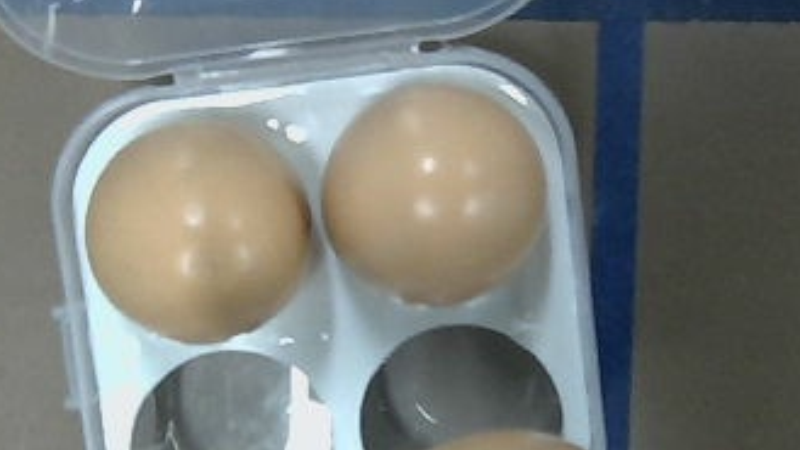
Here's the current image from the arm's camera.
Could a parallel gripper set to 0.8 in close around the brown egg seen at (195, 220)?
No.
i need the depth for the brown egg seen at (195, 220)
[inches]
7.7 in.
